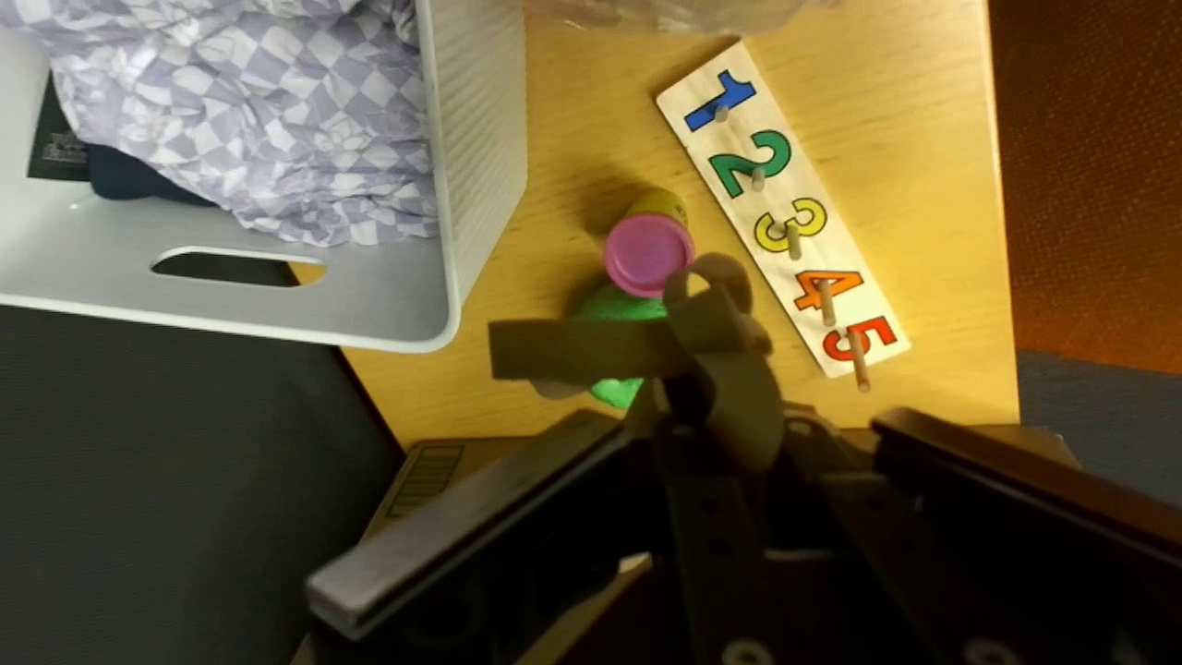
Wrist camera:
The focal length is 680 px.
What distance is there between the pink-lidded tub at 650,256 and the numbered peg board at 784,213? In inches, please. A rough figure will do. 3 inches
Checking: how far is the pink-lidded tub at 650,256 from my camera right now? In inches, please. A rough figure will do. 15 inches
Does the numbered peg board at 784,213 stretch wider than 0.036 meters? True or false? true
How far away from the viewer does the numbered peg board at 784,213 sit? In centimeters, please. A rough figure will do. 40 centimeters
